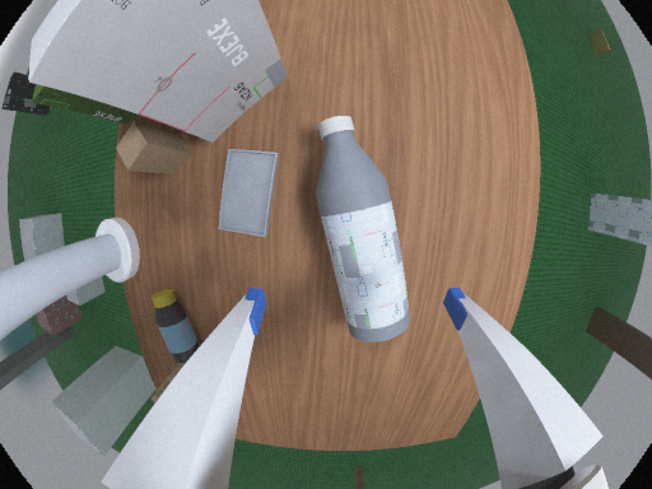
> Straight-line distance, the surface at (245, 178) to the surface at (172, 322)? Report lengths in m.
0.186 m
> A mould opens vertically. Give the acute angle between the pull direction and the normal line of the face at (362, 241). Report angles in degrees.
7 deg
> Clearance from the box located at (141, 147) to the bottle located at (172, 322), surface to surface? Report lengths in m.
0.137 m
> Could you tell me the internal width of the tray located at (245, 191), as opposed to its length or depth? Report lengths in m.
0.049 m
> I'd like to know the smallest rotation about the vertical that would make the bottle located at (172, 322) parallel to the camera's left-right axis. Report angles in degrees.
80 deg
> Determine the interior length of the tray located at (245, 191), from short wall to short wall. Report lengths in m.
0.080 m
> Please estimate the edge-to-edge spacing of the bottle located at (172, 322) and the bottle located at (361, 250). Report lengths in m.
0.191 m
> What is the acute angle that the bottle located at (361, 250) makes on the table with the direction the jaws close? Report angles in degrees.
76 deg
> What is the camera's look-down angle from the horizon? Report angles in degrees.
78 deg
